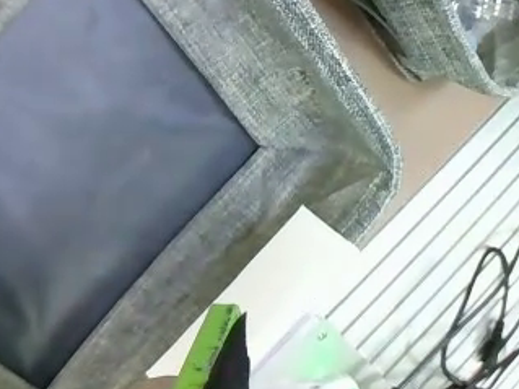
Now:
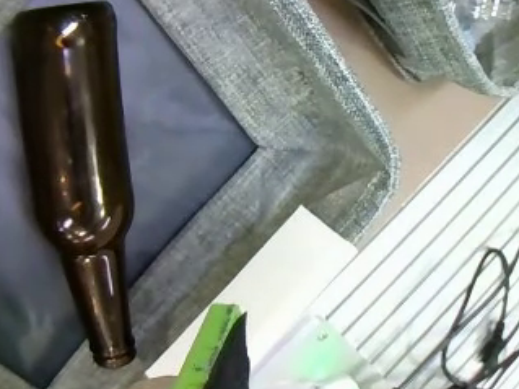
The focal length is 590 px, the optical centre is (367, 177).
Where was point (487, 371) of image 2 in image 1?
[486, 370]
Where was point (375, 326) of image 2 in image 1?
[374, 325]
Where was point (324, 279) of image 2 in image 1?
[326, 279]
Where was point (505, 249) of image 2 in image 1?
[504, 248]
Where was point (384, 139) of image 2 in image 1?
[387, 139]
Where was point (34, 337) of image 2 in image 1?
[34, 337]
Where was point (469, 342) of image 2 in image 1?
[468, 341]
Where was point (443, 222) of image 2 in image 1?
[443, 221]
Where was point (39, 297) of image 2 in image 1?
[39, 297]
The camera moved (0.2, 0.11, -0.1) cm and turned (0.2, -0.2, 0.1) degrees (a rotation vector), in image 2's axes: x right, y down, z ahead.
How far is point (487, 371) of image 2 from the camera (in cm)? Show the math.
Same point in image 1: (486, 370)
Lens distortion: too large to triangulate
Depth ≈ 73.3 cm
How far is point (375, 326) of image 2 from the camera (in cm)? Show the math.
Same point in image 1: (374, 325)
Lens distortion: small
Corrected for the turn = (374, 325) rotated by (-0.2, 0.2, -0.1) degrees = (376, 327)
Parallax in x = 376 − 375 = 1 px, too small to triangulate
Depth ≈ 63.3 cm
